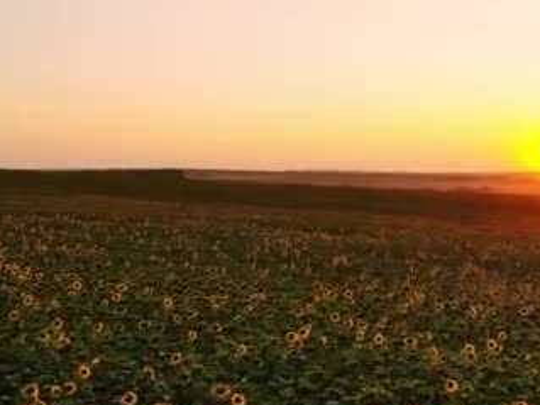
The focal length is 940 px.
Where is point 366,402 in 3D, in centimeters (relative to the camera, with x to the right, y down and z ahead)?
(124, 257, 1207)

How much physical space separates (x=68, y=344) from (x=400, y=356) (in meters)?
5.07

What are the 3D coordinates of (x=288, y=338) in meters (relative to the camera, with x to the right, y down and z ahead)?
(0.29, 2.14, 14.77)

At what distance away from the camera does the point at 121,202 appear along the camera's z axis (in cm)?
5651

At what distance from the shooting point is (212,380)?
481 inches

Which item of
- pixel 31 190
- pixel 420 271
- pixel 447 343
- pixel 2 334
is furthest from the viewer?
pixel 31 190

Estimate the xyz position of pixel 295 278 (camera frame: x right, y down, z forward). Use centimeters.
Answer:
(64, 193, 2368)

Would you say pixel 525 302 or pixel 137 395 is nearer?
pixel 137 395

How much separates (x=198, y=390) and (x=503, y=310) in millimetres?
11088

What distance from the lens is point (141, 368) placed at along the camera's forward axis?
12518mm

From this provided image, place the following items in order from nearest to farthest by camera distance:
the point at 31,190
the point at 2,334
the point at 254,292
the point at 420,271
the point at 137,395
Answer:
1. the point at 137,395
2. the point at 2,334
3. the point at 254,292
4. the point at 420,271
5. the point at 31,190

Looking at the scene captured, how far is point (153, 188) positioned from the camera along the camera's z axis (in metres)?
74.8

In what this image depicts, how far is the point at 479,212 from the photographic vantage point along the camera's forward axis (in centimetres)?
7461

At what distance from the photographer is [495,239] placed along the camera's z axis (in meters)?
44.5

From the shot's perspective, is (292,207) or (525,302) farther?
(292,207)

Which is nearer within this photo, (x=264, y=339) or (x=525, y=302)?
(x=264, y=339)

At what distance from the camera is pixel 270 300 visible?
1914 centimetres

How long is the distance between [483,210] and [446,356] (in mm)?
63288

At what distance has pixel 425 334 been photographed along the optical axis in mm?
16345

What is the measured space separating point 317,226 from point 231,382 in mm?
32233

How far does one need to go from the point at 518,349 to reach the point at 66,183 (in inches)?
2513

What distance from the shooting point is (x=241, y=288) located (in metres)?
20.1

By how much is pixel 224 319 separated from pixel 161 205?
130ft
